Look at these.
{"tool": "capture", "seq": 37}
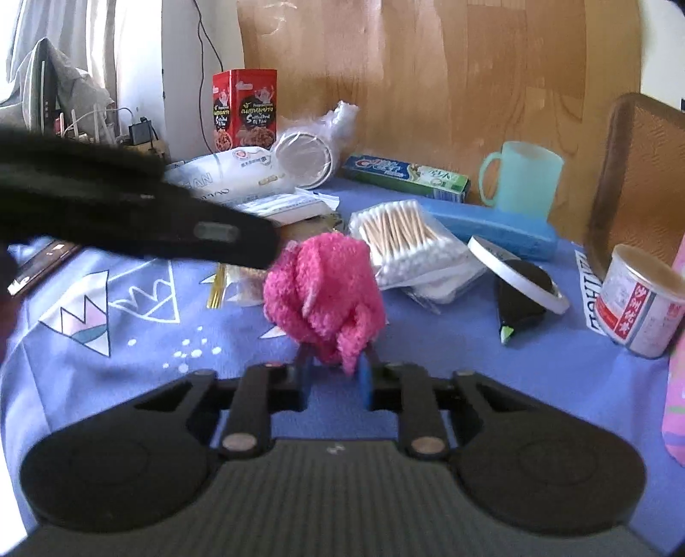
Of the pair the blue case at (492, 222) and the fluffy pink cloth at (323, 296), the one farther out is the blue case.
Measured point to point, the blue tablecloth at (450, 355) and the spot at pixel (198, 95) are 82 cm apart.
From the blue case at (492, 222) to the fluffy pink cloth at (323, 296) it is 22 cm.
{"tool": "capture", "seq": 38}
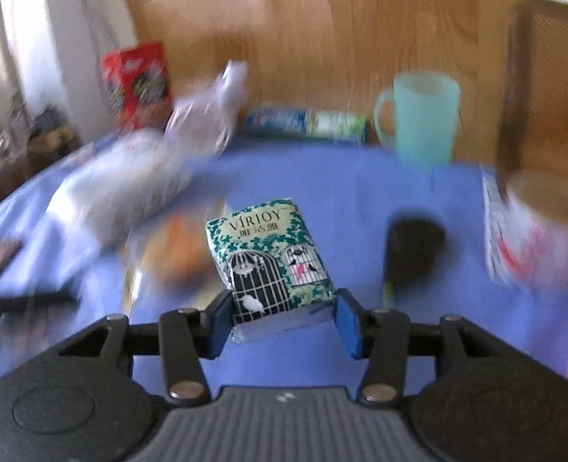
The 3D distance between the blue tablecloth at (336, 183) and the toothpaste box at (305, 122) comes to 16 cm.
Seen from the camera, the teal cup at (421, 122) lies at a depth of 34 cm.
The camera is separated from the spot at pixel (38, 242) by 33 cm.
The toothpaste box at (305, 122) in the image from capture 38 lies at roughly 46 cm from the camera.
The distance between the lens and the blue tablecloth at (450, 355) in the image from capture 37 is 17 cm.
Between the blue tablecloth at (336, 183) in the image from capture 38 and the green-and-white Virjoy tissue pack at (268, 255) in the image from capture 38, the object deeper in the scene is the blue tablecloth.
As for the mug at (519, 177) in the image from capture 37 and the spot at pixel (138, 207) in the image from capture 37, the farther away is the mug at (519, 177) in the image from capture 37.
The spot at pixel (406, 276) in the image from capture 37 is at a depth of 20 cm.
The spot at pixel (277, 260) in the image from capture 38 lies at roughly 14 cm from the camera.
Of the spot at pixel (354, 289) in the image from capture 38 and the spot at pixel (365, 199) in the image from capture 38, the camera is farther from the spot at pixel (365, 199) in the image from capture 38.
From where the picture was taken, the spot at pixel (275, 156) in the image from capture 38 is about 43 cm away.
